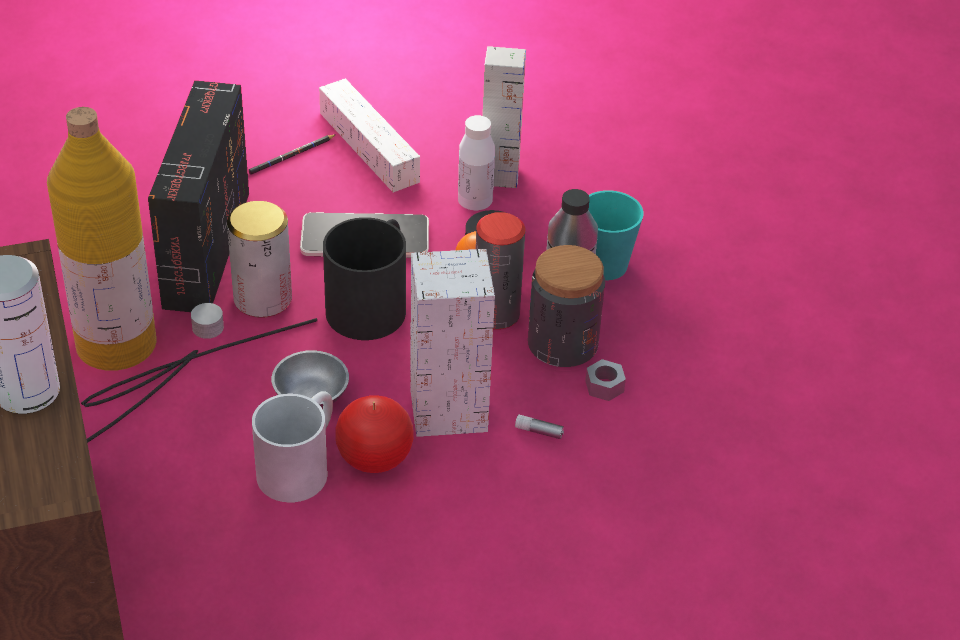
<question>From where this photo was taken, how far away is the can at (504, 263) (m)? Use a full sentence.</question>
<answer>The photo places the can at (504, 263) at a depth of 1.91 meters.</answer>
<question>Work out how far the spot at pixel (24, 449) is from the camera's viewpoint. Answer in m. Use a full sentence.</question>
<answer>Measured from the camera, the spot at pixel (24, 449) is 1.42 meters away.</answer>
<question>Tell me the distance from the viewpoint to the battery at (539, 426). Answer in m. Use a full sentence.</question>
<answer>The battery at (539, 426) lies at roughly 1.86 meters from the camera.</answer>
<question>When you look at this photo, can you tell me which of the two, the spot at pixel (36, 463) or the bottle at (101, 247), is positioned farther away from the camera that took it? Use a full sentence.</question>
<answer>Looking at the spot at pixel (36, 463) and the bottle at (101, 247), the one further back is the bottle at (101, 247).</answer>
